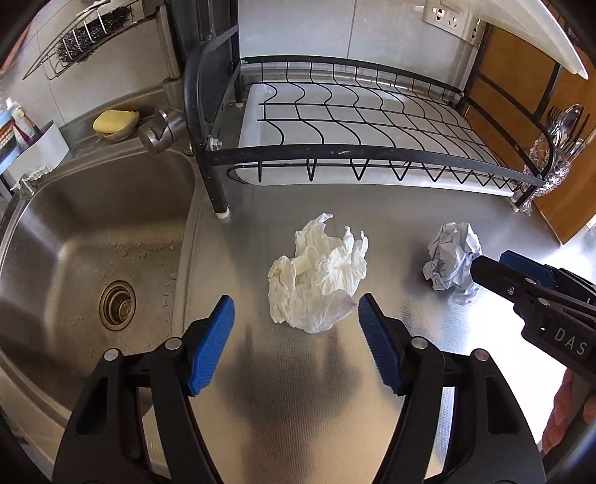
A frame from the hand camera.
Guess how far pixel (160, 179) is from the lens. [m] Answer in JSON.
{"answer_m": 0.310}
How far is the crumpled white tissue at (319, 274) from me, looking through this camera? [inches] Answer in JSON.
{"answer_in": 5.4}
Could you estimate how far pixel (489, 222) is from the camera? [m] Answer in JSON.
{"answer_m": 0.205}
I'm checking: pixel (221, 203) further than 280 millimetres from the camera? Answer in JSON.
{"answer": false}
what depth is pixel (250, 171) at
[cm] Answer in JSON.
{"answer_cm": 17.9}
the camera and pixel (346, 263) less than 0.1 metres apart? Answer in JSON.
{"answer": false}
